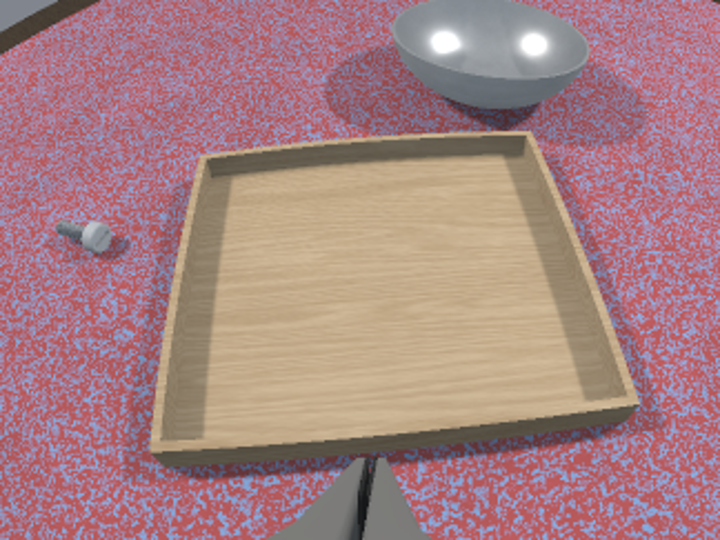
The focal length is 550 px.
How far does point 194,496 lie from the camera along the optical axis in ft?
0.883

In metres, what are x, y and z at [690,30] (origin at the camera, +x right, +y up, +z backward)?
(0.453, 0.361, -0.639)

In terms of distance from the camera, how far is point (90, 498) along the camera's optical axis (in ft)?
0.884

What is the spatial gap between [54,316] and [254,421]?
0.600ft

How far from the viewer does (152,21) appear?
689mm

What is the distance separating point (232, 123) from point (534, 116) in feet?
0.900

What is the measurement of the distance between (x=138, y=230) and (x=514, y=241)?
28.0 cm

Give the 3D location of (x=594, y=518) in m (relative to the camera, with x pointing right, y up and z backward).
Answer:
(0.121, -0.127, -0.246)

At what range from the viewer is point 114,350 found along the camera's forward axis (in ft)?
1.098

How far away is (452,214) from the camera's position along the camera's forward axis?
389 millimetres

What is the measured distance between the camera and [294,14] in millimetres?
649

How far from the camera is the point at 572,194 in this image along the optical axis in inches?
15.92

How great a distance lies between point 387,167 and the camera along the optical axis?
0.427 m
